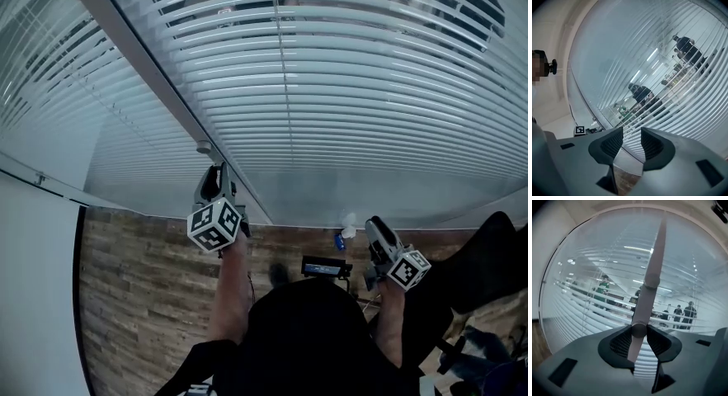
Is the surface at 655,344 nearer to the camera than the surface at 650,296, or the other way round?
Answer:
surface at 655,344
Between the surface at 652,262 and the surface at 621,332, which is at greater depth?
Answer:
surface at 652,262
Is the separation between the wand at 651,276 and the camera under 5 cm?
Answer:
no
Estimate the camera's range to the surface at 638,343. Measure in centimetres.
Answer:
10.4
